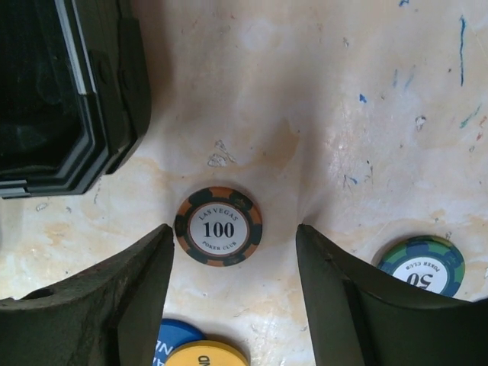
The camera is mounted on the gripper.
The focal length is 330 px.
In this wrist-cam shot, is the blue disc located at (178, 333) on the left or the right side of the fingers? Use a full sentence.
To grasp the blue disc located at (178, 333), the jaws have to slide left.
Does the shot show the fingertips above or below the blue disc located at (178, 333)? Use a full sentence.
The fingertips appear above the blue disc located at (178, 333) in the shot.
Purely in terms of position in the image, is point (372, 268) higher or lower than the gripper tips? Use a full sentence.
Point (372, 268) is lower in the image.
